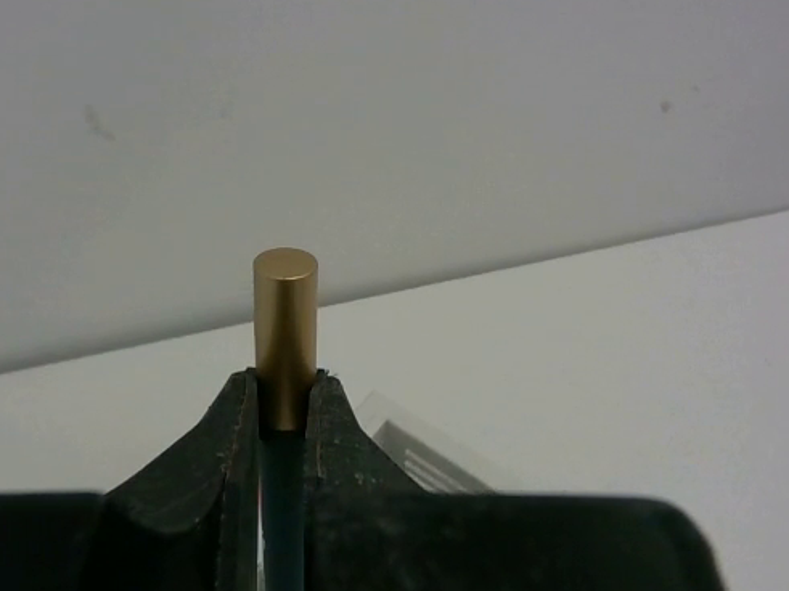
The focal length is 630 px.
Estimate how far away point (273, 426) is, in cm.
13.7
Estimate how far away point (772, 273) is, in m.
0.51
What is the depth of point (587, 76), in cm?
43.2
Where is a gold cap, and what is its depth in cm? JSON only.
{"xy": [285, 270], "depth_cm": 12.2}
